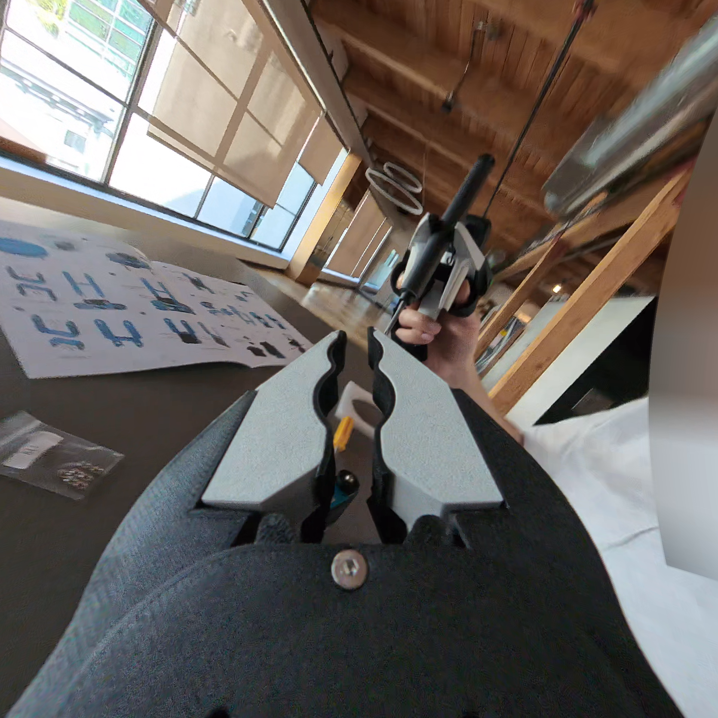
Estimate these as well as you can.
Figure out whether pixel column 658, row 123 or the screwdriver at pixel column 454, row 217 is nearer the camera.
the screwdriver at pixel column 454, row 217
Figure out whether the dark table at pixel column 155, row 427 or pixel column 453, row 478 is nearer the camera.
pixel column 453, row 478
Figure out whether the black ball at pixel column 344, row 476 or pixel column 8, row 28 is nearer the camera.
the black ball at pixel column 344, row 476
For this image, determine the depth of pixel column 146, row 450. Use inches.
about 8.7 in
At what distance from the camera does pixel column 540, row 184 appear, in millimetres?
about 4112 mm
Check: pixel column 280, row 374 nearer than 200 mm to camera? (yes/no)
yes
